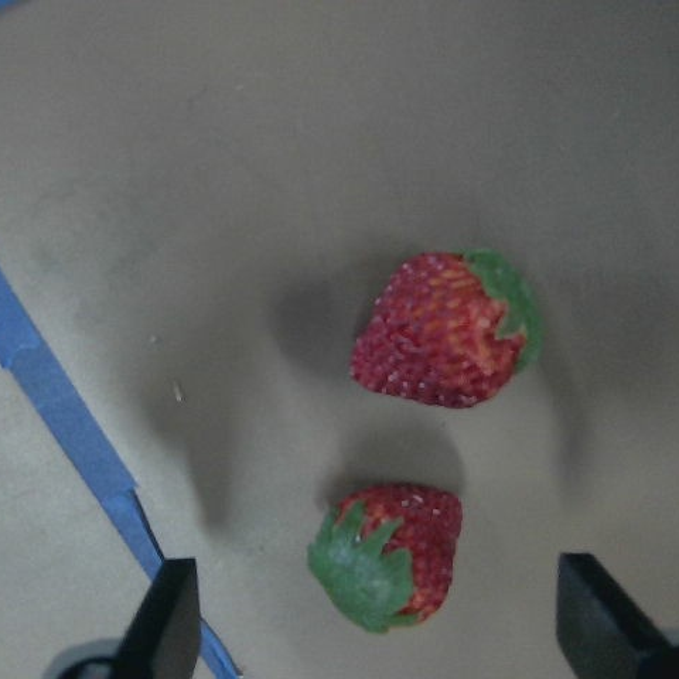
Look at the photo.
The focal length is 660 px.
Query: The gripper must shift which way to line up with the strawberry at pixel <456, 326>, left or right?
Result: Should be right.
